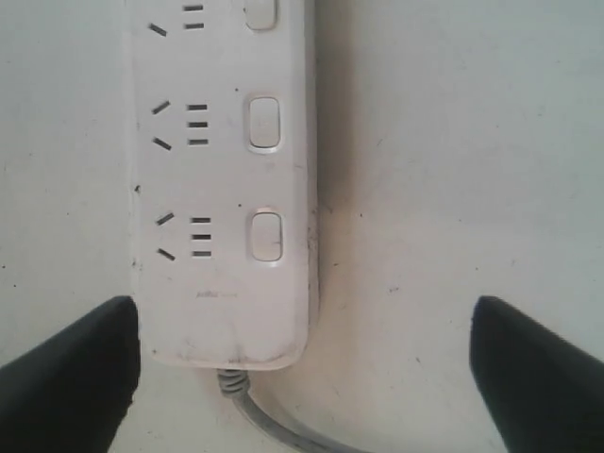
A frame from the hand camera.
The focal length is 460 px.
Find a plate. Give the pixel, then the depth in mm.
I can't answer that: there isn't a plate in the photo.
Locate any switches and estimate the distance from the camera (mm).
265,236, 164 mm
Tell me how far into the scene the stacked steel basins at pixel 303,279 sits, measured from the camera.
No stacked steel basins in view, so I can't say.
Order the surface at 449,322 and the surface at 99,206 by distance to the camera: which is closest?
the surface at 449,322
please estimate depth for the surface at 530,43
175 mm
